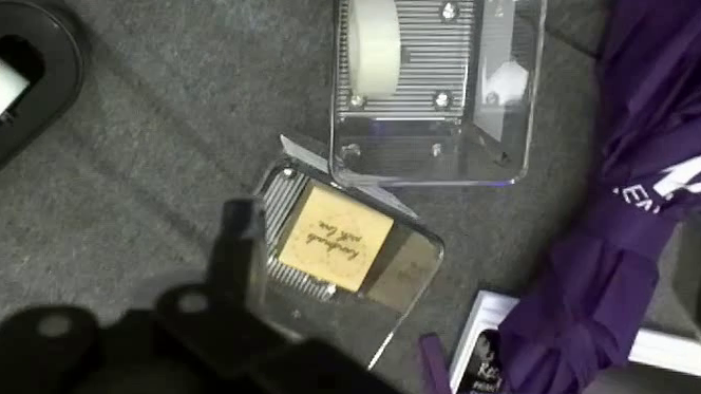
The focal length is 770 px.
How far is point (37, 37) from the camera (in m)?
0.365
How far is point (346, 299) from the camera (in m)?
0.455
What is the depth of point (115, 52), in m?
0.424
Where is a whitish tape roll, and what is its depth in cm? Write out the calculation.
Position in the image: (374, 23)
Edge pixels: (346, 45), (400, 45)
Span in pixels = 400 - 346 = 54 px
Actual span ≈ 2.8 cm
Depth = focal length · actual span / span in pixels = 770 · 2.8 / 54 = 39.9 cm
